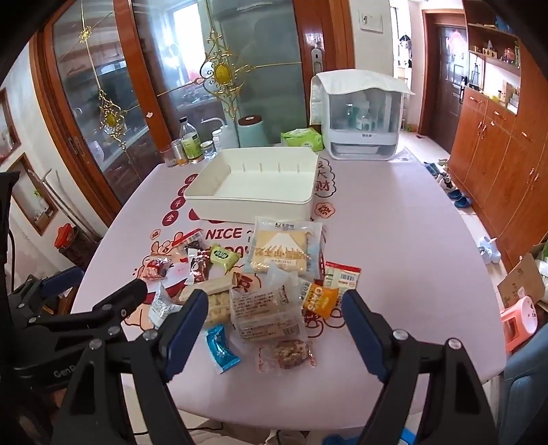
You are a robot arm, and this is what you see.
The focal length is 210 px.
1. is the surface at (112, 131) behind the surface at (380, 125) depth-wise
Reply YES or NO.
YES
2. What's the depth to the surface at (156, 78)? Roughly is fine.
22 inches or so.
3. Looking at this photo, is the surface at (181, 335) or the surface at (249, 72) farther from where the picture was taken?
The surface at (249, 72) is more distant.
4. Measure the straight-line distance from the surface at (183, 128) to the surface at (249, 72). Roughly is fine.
roughly 13 inches
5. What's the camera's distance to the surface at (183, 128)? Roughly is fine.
Close to 27 inches.
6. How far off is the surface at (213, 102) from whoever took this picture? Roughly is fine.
The surface at (213, 102) sits about 27 inches away.
